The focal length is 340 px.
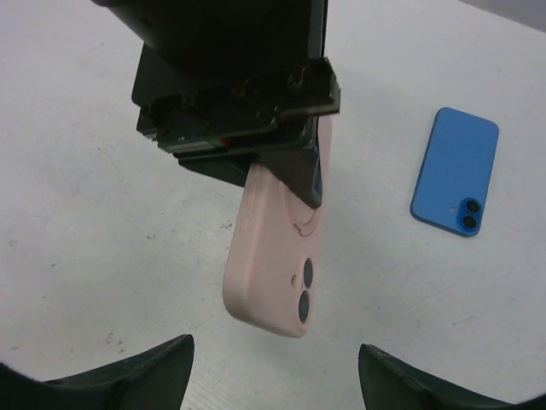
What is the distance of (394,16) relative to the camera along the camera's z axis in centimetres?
37.5

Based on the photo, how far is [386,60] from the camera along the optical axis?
14.33 inches

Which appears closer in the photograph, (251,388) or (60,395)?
(60,395)

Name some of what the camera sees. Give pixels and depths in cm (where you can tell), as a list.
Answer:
- pink case (277, 256)
- blue phone (455, 171): 33.0 cm

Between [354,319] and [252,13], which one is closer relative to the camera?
[252,13]

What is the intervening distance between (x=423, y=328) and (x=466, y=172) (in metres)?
0.157

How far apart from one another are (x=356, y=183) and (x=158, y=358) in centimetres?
27.4

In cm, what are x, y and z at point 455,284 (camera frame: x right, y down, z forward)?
(17.3, 7.5, 31.4)

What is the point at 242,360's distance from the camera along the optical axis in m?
0.299

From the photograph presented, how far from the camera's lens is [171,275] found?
1.035ft

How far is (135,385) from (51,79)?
388mm

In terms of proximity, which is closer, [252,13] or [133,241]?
[252,13]

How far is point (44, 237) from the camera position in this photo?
322 mm

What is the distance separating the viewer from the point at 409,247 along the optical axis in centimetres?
32.2

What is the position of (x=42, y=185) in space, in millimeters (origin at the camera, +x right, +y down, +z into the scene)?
(-230, -18, 333)

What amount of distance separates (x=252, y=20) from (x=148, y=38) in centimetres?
3.5

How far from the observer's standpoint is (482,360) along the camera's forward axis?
0.299m

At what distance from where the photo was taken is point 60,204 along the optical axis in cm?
32.9
